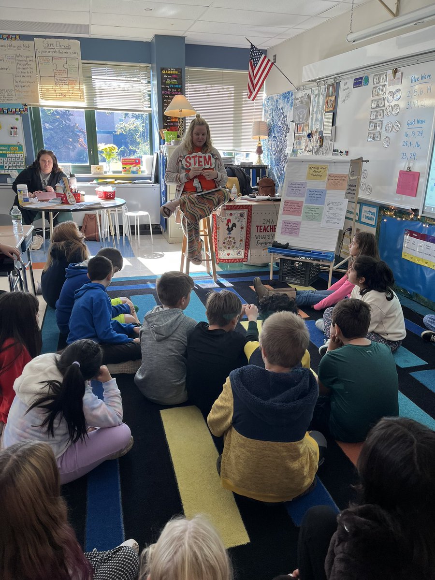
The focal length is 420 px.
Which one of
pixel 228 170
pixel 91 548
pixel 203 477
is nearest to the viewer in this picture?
pixel 91 548

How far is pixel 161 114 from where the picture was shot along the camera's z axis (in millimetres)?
6027

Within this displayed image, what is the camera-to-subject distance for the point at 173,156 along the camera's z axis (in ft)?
12.7

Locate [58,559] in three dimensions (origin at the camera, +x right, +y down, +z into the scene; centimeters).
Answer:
(-35, 60, 94)

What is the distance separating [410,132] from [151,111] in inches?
162

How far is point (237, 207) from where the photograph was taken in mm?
4719

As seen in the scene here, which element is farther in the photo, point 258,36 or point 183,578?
point 258,36

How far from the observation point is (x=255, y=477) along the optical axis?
1.57 metres

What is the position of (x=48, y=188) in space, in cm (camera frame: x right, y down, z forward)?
(-198, -119, 491)

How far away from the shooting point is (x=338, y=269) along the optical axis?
15.2ft

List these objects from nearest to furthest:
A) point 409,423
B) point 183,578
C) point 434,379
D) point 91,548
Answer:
point 183,578
point 409,423
point 91,548
point 434,379

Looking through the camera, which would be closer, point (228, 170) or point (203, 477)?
point (203, 477)

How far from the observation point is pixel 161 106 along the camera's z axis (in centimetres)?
602

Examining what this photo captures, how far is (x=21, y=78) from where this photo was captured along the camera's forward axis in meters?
5.80

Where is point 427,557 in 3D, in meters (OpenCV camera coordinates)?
(0.40, 0.51, 0.80)

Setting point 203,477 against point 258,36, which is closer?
point 203,477

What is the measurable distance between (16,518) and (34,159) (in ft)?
20.5

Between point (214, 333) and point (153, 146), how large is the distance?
5.34 metres

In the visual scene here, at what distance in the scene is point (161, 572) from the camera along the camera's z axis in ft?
2.60

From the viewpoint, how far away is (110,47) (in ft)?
19.8

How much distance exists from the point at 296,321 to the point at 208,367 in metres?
0.61

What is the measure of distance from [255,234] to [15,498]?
4291 millimetres

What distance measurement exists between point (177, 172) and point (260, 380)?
285cm
